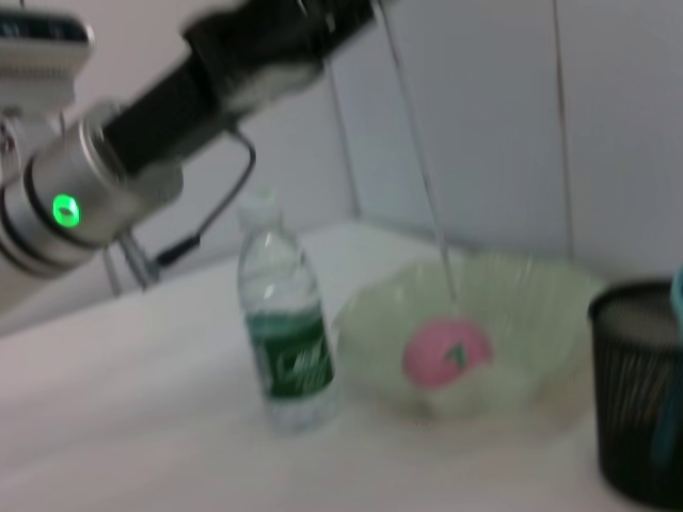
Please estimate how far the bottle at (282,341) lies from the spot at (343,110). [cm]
55.4 cm

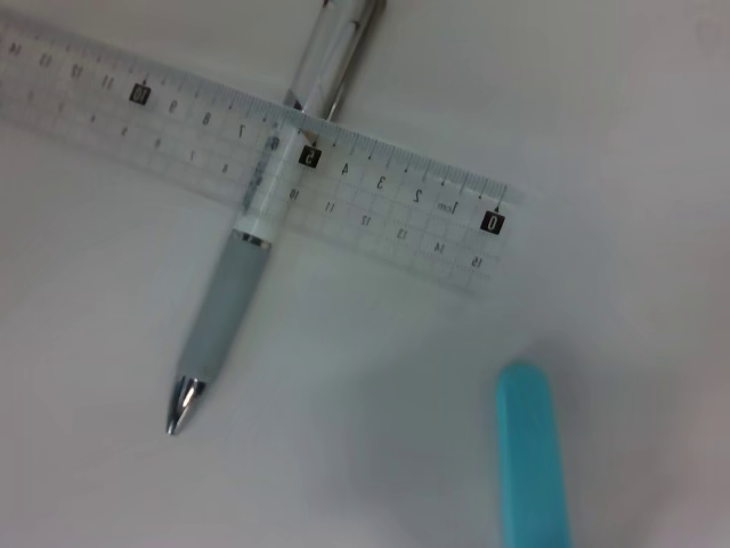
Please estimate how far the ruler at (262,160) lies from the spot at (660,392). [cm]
12.2 cm

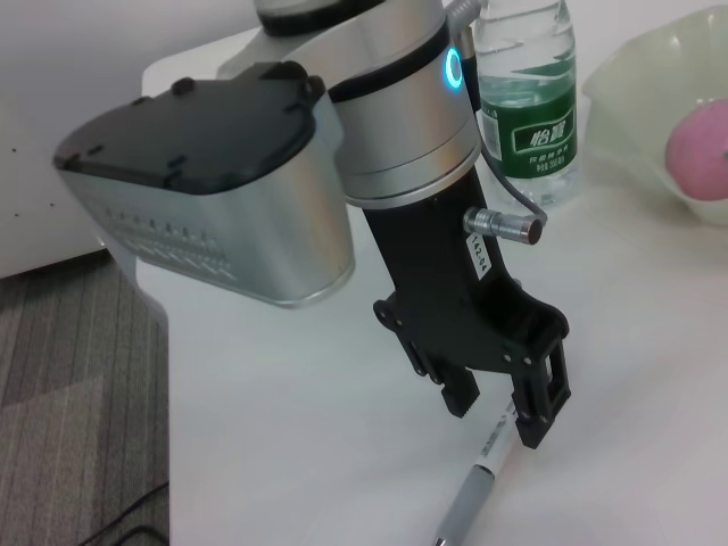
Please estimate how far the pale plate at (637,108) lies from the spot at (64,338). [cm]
150.7 cm

